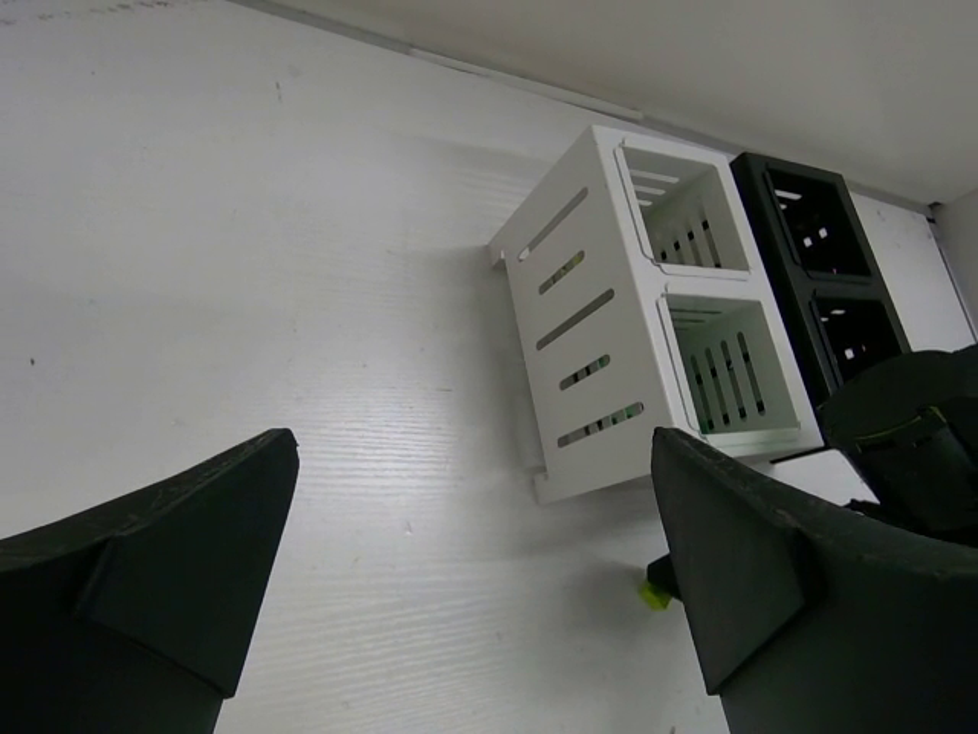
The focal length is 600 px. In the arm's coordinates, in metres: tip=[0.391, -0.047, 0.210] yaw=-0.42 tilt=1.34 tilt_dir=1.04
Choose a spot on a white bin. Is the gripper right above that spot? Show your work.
White bin: pixel (650, 321)
Going straight down, the gripper lands at: (319, 548)
Offset right in the picture ≈ 0.125 m
Offset up in the picture ≈ 0.098 m
Picture right, in the arm's axes = (cos(yaw), sin(yaw)) = (cos(-0.42), sin(-0.42)) = (0.913, -0.408)
Picture up, in the arm's axes = (-sin(yaw), cos(yaw)) = (0.408, 0.913)
Move = offset right × picture right + offset up × picture up = 0.125 × (0.913, -0.408) + 0.098 × (0.408, 0.913) = (0.154, 0.038) m
New position = tip + move = (0.391, -0.047) + (0.154, 0.038) = (0.545, -0.009) m
Distance to move = √(0.154² + 0.038²) = 0.159 m
Lined up (within 0.02 m)? 0.159 ≥ 0.02, so no
